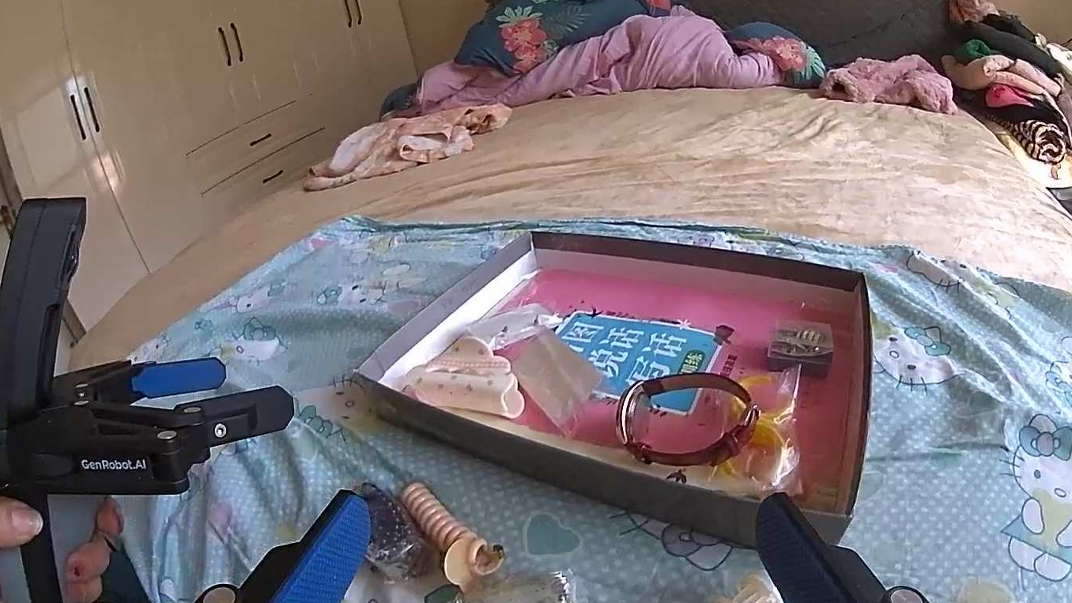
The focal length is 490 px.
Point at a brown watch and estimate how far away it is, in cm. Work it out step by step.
Pixel: (638, 398)
Edges: (616, 419), (757, 419)
Apparent span = 757 - 616 = 141 px
True span ≈ 7.3 cm
Distance = focal length · true span / apparent span = 490 · 7.3 / 141 = 25.4 cm
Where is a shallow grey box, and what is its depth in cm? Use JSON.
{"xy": [717, 513], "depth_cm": 20.2}
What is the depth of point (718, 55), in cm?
119.3
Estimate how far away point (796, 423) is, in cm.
25.9
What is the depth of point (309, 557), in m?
0.081
